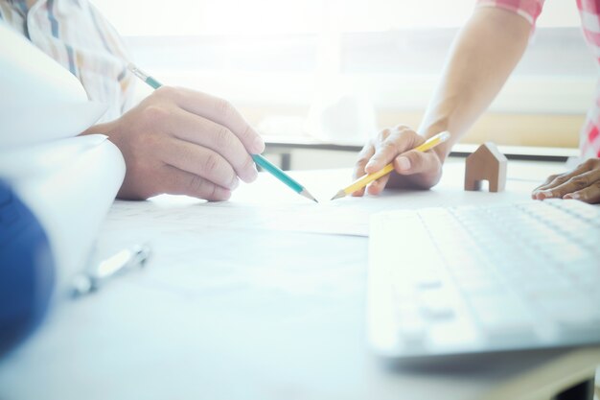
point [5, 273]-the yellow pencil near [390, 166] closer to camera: point [5, 273]
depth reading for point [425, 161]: 73.2 centimetres
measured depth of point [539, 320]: 36.8 centimetres
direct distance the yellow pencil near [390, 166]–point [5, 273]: 43.5 centimetres
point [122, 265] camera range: 45.3 centimetres
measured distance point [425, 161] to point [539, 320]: 37.6 centimetres
